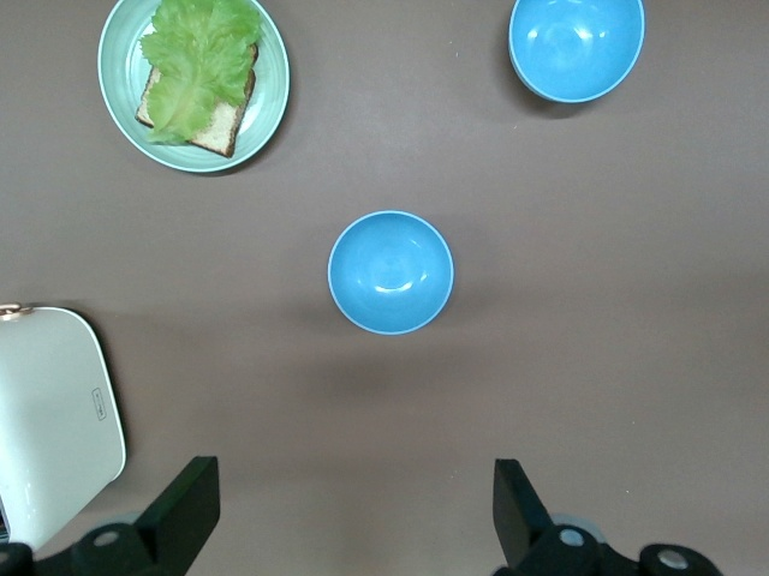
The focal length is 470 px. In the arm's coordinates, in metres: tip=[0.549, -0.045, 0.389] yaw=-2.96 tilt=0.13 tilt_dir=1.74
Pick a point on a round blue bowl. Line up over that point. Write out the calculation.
Round blue bowl: pixel (391, 264)
Going straight down, the gripper lands at: (379, 276)
Error right in the picture ≈ 0.014 m
Error up in the picture ≈ 0.013 m
Picture right, in the arm's axes = (cos(yaw), sin(yaw)) = (cos(-2.96), sin(-2.96)) = (-0.984, -0.181)
Picture up, in the arm's axes = (-sin(yaw), cos(yaw)) = (0.181, -0.984)
Move = error right · picture right + error up · picture up = 0.014 · (-0.984, -0.181) + 0.013 · (0.181, -0.984) = (-0.011, -0.015) m
Goal = tip + move = (0.549, -0.045) + (-0.011, -0.015) = (0.538, -0.060) m
Distance to move = √((-0.011)² + (-0.015)²) = 0.019 m
Lined up already (within 0.02 m)? 0.019 < 0.02, so yes
